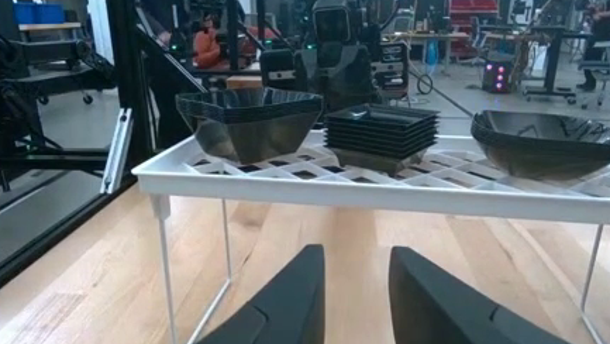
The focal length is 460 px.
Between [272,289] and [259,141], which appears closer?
[272,289]

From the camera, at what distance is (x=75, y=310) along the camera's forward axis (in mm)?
400

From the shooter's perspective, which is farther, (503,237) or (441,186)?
(503,237)

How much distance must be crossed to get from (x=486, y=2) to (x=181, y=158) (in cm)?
379.7

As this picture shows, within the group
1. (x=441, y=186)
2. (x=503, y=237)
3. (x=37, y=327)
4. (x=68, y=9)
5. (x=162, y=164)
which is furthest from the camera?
(x=68, y=9)

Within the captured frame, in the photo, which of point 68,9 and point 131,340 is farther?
point 68,9

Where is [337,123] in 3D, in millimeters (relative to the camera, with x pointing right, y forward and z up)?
(24, 338, 35)

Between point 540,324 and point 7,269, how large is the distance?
20.18 inches

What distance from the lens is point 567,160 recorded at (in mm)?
278

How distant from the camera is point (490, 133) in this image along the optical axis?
295 millimetres

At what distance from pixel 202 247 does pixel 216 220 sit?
7.2cm

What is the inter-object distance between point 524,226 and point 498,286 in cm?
16.5

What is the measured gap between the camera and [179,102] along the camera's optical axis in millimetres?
344

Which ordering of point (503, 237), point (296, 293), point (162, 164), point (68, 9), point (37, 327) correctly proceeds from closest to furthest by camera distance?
point (296, 293) → point (162, 164) → point (37, 327) → point (503, 237) → point (68, 9)

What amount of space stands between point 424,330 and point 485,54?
3.977m

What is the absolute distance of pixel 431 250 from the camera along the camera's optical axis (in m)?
0.507

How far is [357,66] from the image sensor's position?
0.556 metres

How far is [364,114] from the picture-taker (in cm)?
33.7

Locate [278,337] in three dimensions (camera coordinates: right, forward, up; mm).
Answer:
(-4, 62, -23)

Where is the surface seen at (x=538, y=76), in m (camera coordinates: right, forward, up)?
(1.872, 3.644, 0.758)

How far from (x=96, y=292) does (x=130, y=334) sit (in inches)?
3.30

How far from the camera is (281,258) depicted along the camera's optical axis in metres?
0.492

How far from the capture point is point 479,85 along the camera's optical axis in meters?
3.708
